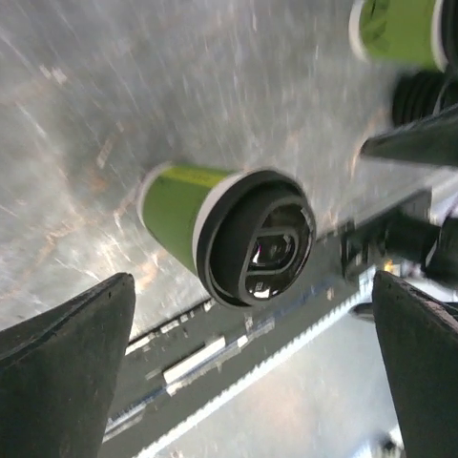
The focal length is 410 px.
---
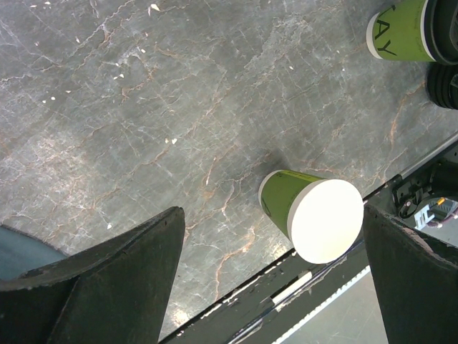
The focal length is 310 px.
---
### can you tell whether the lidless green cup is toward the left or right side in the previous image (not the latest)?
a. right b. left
a

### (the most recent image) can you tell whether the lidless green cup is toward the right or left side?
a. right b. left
a

